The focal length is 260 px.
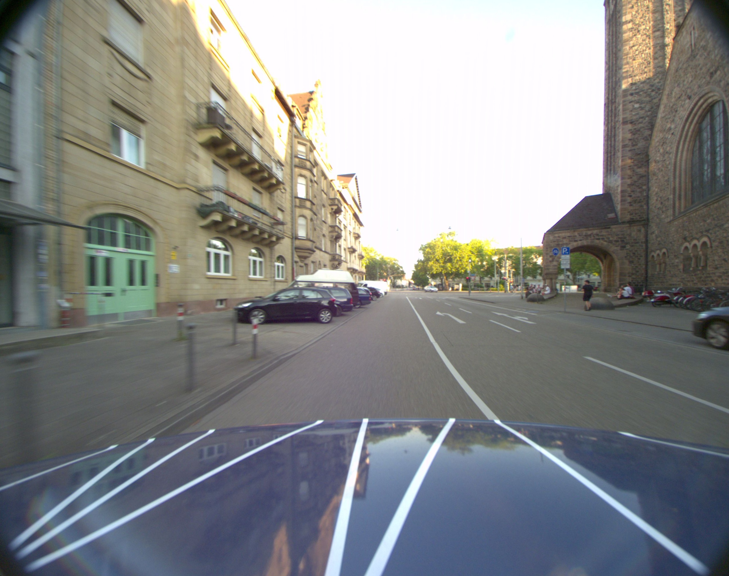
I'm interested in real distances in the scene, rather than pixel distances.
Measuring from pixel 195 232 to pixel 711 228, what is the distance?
2683 cm

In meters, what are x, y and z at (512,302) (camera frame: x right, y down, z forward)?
(13.09, 1.01, 22.87)

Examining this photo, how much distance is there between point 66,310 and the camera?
282 inches

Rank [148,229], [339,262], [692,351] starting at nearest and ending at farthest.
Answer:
[692,351]
[148,229]
[339,262]

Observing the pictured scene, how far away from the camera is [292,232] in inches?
855

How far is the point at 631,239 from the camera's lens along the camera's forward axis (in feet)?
74.3

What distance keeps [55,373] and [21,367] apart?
891 millimetres

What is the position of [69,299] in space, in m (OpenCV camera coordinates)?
(-7.67, 0.21, 6.61)

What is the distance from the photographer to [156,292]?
989 centimetres

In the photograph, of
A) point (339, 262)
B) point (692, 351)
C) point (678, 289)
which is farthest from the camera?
point (339, 262)

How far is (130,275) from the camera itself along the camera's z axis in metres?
10.2

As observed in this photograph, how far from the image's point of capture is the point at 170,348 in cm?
616

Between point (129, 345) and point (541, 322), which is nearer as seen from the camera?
point (129, 345)

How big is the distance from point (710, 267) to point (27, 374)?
26.9 metres

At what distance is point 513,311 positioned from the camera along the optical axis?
16049 mm

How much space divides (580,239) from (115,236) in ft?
109

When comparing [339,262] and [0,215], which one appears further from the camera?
[339,262]

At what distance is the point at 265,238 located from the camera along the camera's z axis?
15.1 metres

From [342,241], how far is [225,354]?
117 ft

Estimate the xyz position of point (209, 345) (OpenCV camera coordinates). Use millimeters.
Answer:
(-4044, 1419, 6624)

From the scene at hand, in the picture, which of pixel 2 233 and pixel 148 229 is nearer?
pixel 2 233

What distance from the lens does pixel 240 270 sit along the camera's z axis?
14.2 metres

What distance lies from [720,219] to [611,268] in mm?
15109
